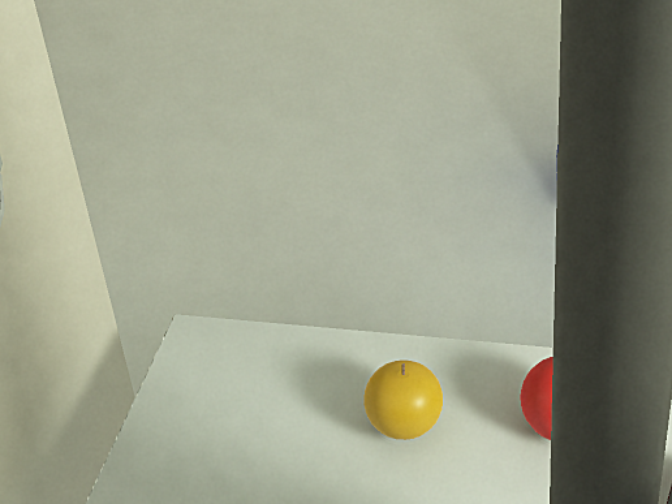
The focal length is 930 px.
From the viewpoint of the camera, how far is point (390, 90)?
7.910 ft

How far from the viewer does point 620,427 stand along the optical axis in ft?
1.262

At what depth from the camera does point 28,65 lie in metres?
0.675

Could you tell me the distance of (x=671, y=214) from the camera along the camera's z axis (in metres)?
0.322

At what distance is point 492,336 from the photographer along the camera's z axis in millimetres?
1685

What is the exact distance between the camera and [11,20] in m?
0.647

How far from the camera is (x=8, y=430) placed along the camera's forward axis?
2.284 feet

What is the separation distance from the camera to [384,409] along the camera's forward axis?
680mm
